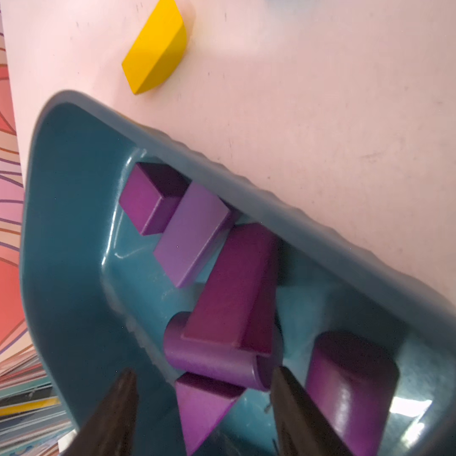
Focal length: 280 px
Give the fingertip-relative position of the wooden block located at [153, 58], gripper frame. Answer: I'd say 3.2 cm to the left, 9.3 cm up and 13.7 cm forward.
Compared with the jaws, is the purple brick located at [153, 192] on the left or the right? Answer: Left, as far as I can tell.
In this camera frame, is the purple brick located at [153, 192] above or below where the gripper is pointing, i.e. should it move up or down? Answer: It's up.
